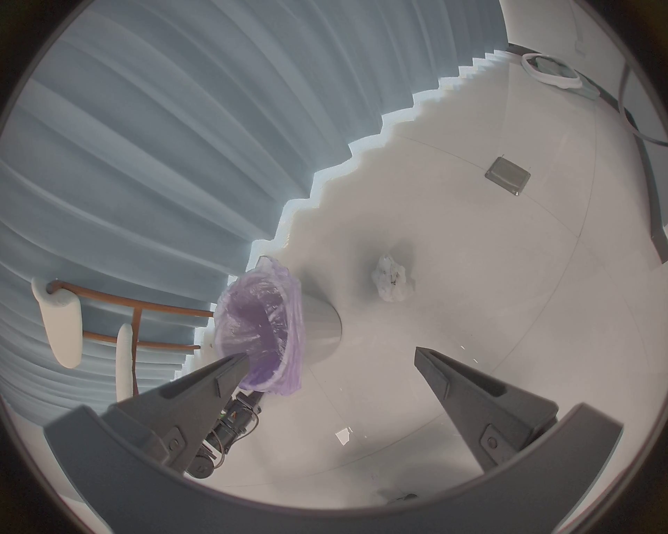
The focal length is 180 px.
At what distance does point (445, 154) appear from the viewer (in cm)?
48.0

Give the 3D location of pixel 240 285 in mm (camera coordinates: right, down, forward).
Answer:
(-183, 37, 334)

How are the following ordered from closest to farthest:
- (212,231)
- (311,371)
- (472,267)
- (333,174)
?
(472,267) → (311,371) → (212,231) → (333,174)

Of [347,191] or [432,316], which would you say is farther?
[347,191]

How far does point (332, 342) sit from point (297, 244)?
374 millimetres

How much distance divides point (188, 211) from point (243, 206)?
0.189 metres

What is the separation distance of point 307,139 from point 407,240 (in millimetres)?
462

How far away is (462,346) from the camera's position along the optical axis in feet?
1.029

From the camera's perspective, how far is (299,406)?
409 millimetres

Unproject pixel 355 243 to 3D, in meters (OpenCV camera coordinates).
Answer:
(0.067, -0.071, 0.542)

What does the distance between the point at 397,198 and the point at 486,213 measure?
0.259 meters

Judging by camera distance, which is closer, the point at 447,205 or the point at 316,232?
the point at 447,205

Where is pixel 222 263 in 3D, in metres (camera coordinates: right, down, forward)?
(-0.410, -0.016, 0.607)

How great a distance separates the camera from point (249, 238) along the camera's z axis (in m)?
0.691

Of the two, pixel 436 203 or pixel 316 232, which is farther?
pixel 316 232

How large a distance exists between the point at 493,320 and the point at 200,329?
1180 millimetres

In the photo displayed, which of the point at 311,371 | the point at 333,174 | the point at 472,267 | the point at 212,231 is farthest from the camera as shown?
the point at 333,174

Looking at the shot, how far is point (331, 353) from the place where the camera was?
1.485ft

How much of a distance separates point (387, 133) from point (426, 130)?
15.8cm

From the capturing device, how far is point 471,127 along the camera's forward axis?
456 mm

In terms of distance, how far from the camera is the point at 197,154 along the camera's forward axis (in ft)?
1.222

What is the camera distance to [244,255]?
0.697 meters

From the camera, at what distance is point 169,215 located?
0.427m
